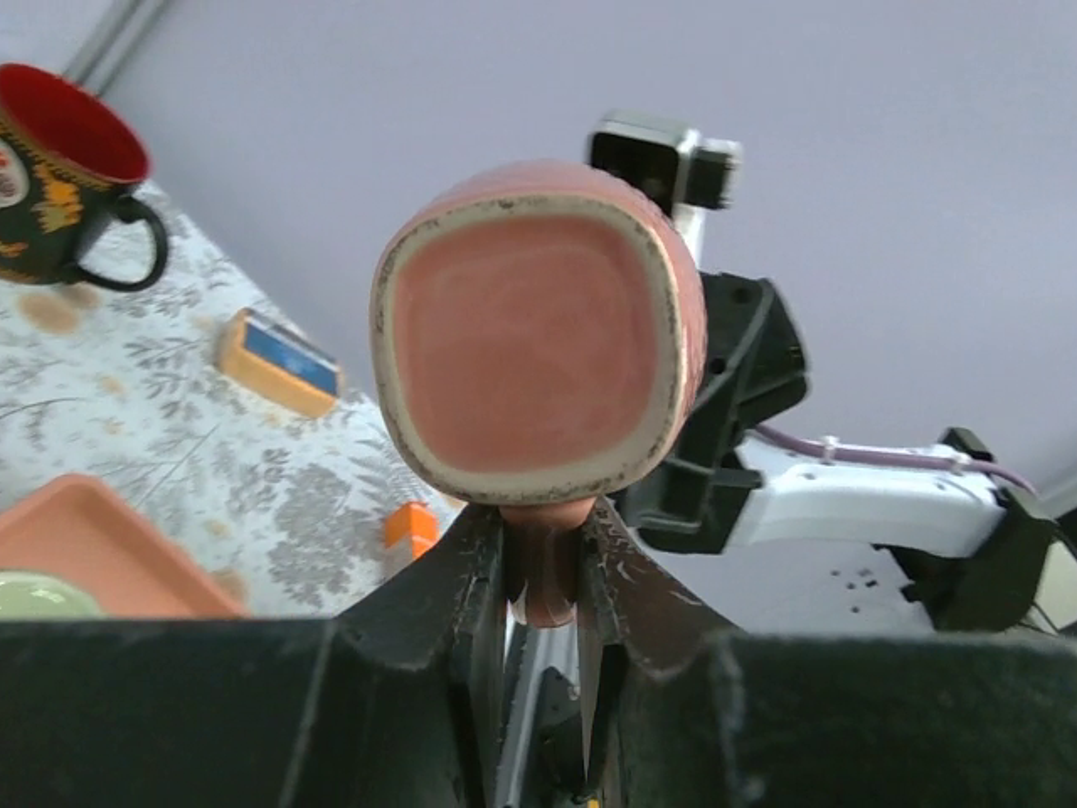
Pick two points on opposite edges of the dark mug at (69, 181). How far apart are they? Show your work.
Real span ≈ 14.4 cm
Edge pixels: (12, 280), (110, 112)
Span in the image = √((110 - 12)² + (280 - 112)²) = 194 px
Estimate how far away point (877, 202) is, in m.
0.726
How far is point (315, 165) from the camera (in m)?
0.773
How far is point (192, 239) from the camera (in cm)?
71.4
